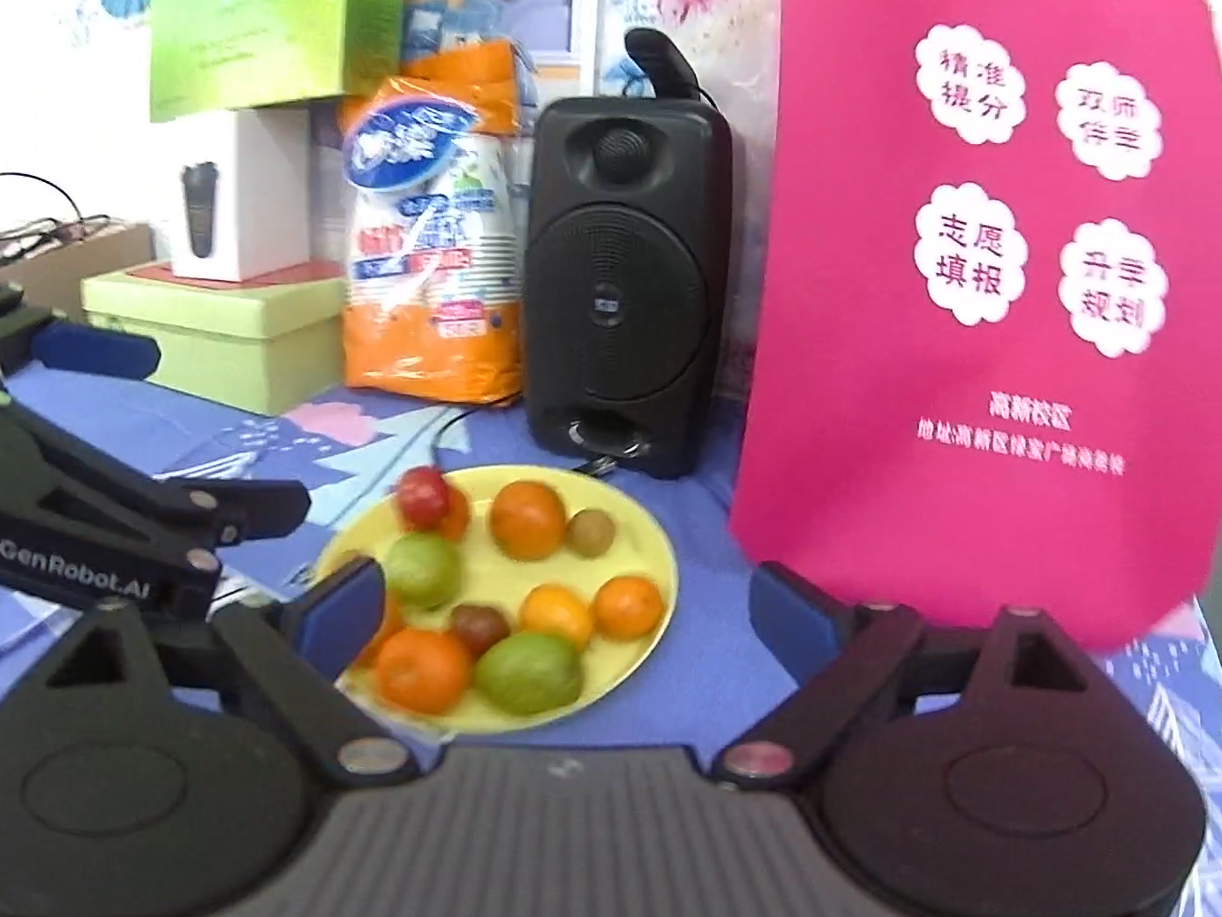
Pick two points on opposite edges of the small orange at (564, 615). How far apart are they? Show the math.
Physical span ≈ 3.4 cm
Endpoints: (525, 600), (594, 627)
Apparent span = √((594 - 525)² + (627 - 600)²) = 74 px
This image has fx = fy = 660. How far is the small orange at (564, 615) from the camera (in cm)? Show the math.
Depth = focal length × physical span / apparent span = 660 × 3.4 / 74 = 30.3 cm
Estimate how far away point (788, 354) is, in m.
0.293
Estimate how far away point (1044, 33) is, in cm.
25.1
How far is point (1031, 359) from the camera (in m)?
0.273
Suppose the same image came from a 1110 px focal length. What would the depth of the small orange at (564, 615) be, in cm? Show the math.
Depth = focal length × physical span / apparent span = 1110 × 3.4 / 74 = 51.0 cm
